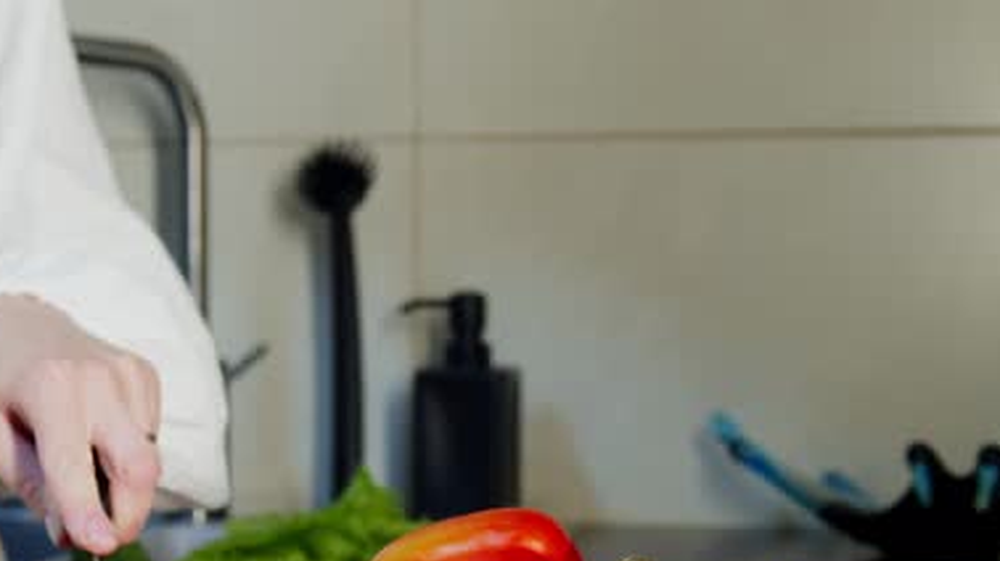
### Does the width of the black soap dispenser at (464, 419) exceed 0.11 metres? Yes or no?
No.

### In the real world which is larger: the black dish brush at (339, 205) or the black soap dispenser at (464, 419)?
The black dish brush.

### Could you estimate how far the black dish brush at (339, 205) is from the camera? [metres]
2.32 metres.

